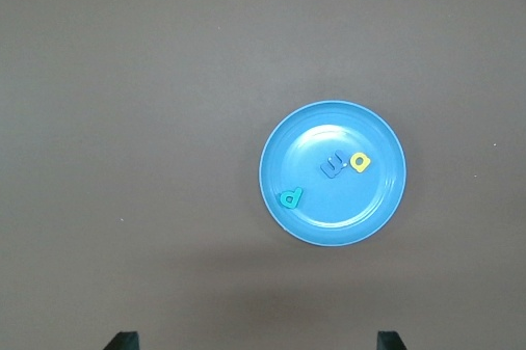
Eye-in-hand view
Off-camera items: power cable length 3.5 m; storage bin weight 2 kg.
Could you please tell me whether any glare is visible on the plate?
Yes, there is some glare.
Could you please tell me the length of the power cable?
3.5 m
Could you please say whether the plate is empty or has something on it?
The plate has a few small letter-shaped pieces on it.
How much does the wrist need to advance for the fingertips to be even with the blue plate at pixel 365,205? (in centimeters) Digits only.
39.9
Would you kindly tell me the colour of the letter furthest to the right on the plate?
The letter furthest to the right is yellow.
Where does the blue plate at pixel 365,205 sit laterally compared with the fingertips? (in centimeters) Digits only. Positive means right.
12.1
